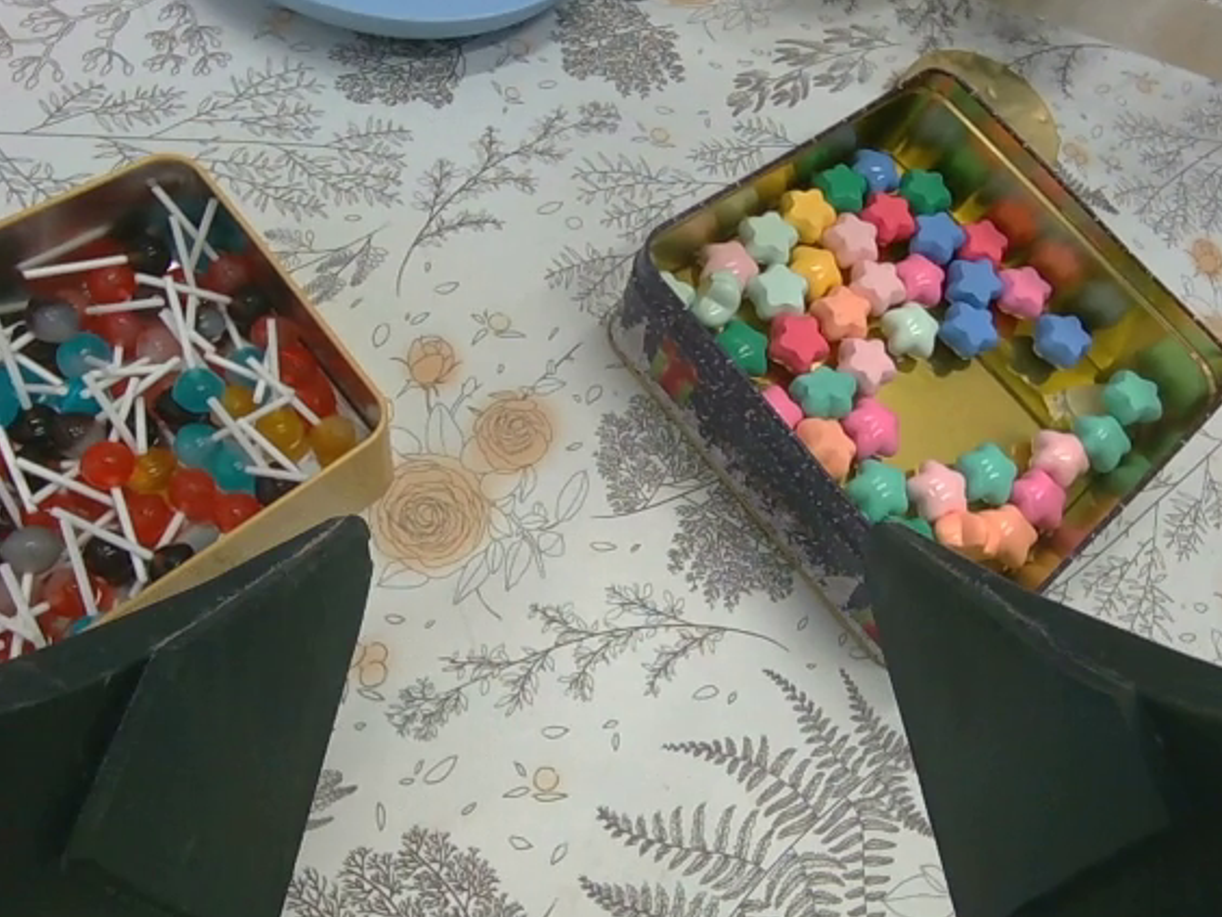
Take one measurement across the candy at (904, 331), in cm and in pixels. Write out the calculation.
Real size ≈ 2.1 cm
Opposite edges: (880, 331), (937, 331)
Size in pixels = 937 − 880 = 57 px
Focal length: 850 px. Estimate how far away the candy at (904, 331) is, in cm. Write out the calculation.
Distance from the camera = focal length × real size ÷ size in pixels = 850 × 2.1 ÷ 57 = 31.3 cm
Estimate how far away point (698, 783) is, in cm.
27.1
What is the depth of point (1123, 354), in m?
0.344
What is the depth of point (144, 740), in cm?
8.1
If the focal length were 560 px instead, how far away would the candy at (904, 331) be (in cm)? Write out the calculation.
Distance from the camera = focal length × real size ÷ size in pixels = 560 × 2.1 ÷ 57 = 20.6 cm
